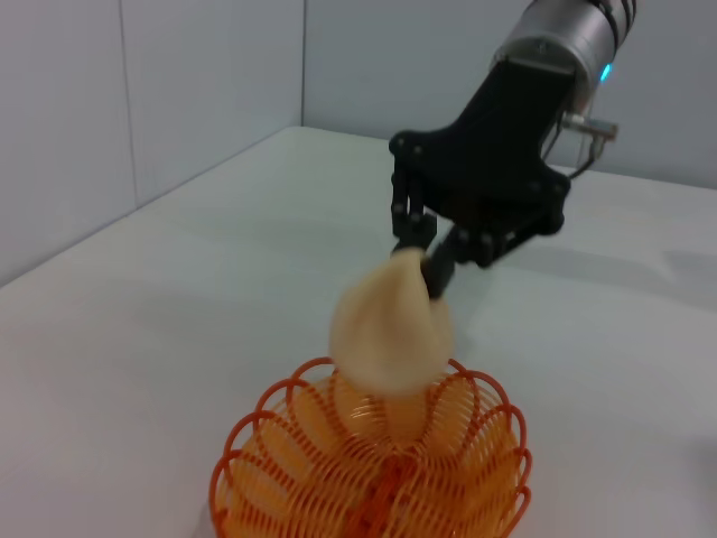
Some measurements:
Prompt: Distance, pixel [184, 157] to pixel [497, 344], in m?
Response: 0.390 metres

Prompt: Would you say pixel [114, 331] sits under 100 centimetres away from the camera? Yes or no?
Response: Yes

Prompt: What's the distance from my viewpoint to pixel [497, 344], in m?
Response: 0.499 metres

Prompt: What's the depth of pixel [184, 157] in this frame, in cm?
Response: 70.9 centimetres

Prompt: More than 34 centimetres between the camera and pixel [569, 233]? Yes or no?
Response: Yes

